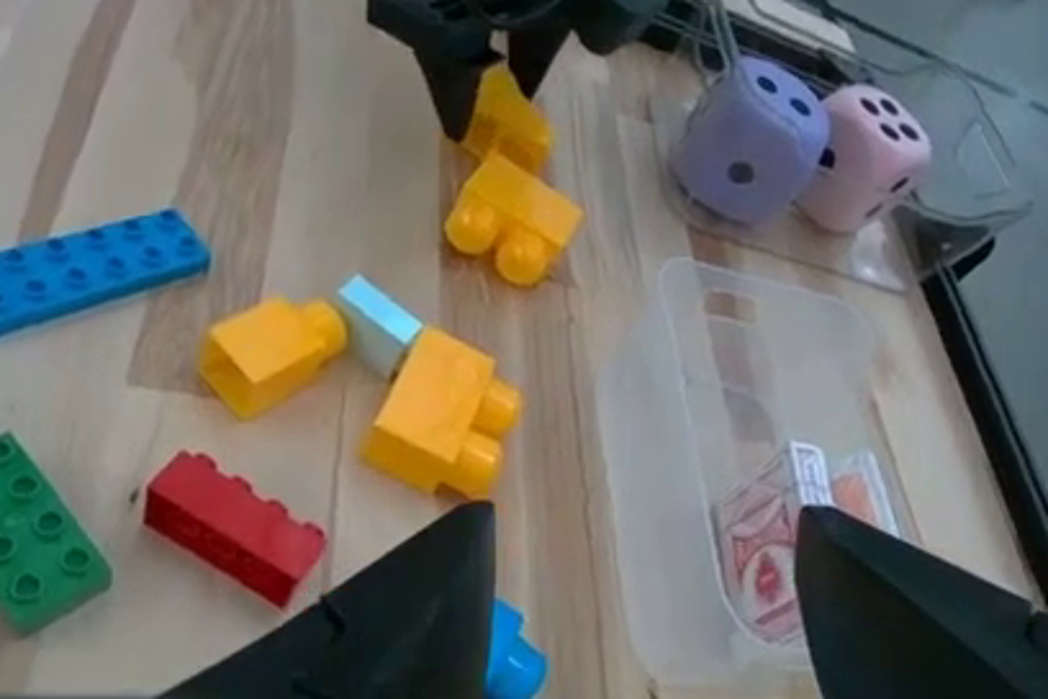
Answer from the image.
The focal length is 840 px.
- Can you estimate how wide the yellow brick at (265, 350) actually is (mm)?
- about 37 millimetres
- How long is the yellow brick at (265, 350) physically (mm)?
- about 62 millimetres
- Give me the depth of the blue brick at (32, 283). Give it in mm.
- about 333 millimetres
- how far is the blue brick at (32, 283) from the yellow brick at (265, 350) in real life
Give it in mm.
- about 95 millimetres
